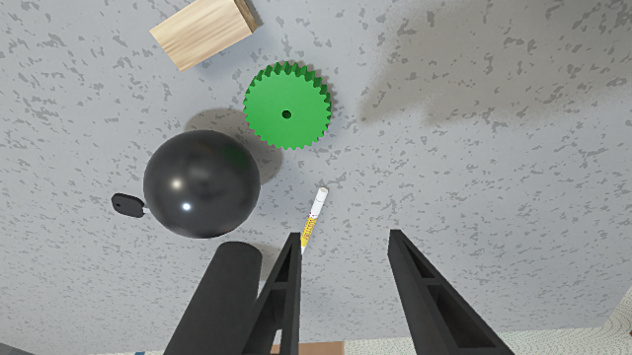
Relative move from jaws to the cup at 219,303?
3.4 inches left, 4.6 inches down, 2.7 inches forward

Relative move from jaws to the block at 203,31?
2.5 inches left, 2.9 inches up, 2.7 inches forward

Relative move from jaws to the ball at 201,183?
2.7 inches left, 0.1 inches up, 1.7 inches forward

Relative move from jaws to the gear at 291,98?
0.9 inches left, 1.6 inches up, 2.9 inches forward

